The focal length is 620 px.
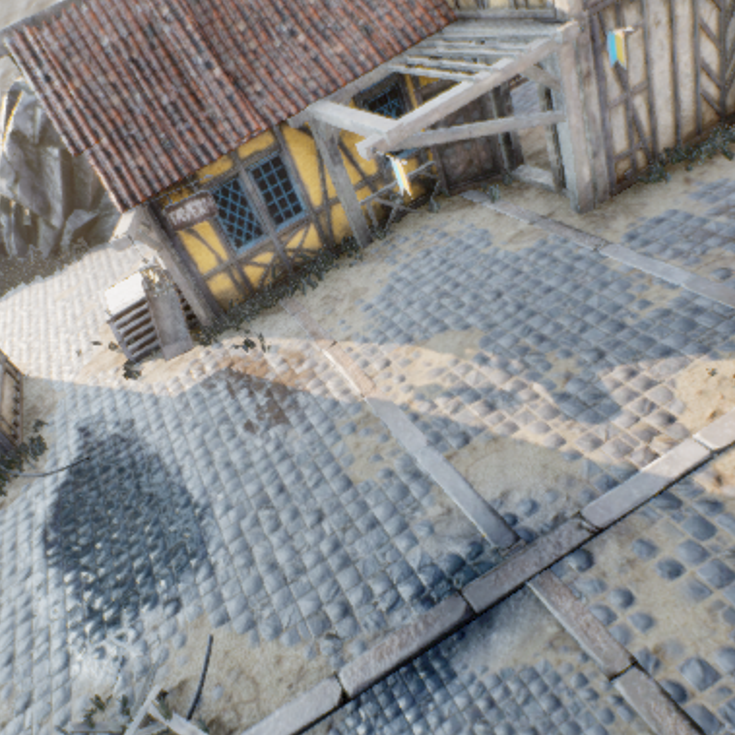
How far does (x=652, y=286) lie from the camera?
874cm

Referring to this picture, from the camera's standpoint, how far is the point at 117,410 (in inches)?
424

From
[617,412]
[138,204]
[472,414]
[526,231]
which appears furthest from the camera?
[526,231]

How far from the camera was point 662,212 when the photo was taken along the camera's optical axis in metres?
9.85

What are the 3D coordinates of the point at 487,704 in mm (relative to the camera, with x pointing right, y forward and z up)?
(981, 5610, -2879)

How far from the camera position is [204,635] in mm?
6869

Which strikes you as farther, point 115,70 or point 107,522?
point 115,70

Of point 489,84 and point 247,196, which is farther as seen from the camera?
point 247,196

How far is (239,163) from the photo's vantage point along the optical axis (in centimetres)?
1045

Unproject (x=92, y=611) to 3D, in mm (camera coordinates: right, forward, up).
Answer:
(-3516, 7583, -3094)

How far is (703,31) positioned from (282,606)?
1009 centimetres

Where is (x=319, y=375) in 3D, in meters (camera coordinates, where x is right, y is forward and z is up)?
(-0.81, 9.62, -0.11)

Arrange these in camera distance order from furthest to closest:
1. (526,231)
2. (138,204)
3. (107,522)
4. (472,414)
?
(526,231) > (138,204) > (107,522) > (472,414)

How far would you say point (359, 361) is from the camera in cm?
955

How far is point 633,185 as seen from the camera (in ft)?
34.9

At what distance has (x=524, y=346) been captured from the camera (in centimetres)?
867

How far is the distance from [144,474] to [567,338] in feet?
20.9

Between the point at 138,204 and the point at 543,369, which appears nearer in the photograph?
the point at 543,369

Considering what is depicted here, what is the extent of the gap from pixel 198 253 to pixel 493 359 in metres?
5.59

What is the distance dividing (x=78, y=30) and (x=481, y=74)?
22.2 ft

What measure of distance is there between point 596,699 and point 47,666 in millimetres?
6028

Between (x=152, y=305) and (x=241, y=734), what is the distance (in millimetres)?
8202

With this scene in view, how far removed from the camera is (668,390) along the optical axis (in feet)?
24.4
